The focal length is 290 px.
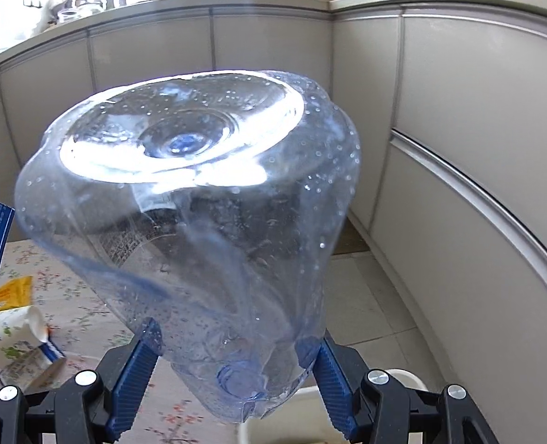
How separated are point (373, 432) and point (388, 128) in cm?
72.1

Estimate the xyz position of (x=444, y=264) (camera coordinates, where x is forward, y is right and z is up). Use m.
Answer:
(0.506, 0.354, -0.075)

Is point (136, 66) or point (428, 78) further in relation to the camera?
point (136, 66)

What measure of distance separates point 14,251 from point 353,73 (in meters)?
0.991

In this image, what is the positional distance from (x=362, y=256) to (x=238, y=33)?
807 mm

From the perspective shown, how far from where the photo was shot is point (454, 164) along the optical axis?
0.456 metres

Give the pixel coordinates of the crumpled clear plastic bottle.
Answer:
(192,232)

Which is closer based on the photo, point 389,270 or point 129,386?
point 129,386

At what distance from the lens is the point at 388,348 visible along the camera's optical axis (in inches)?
23.44

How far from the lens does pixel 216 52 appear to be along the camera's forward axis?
0.782 metres

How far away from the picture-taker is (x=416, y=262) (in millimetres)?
602

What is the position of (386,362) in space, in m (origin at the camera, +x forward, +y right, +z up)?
(0.564, 0.271, -0.310)

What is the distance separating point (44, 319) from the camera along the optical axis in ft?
0.967

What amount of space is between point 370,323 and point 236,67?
846 millimetres

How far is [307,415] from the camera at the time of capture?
10.76 inches

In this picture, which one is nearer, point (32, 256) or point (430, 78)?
point (32, 256)

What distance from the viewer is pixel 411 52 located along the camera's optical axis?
0.495 m

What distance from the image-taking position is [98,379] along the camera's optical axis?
60 mm
